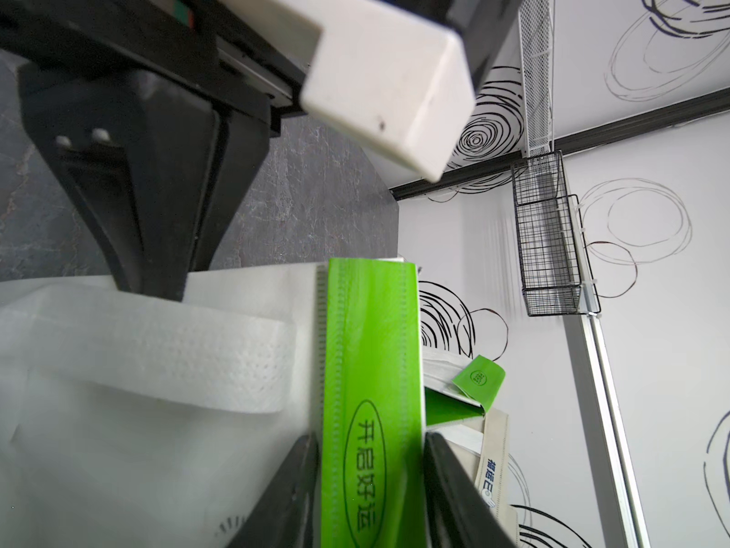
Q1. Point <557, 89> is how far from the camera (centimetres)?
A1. ~63.7 centimetres

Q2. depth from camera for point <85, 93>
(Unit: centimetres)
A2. ~8.2 centimetres

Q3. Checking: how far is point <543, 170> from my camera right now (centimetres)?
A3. ~72.0 centimetres

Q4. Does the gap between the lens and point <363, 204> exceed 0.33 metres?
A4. yes

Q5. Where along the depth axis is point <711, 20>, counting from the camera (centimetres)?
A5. ~51.2 centimetres

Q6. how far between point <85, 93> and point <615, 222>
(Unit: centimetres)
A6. ~85.5 centimetres

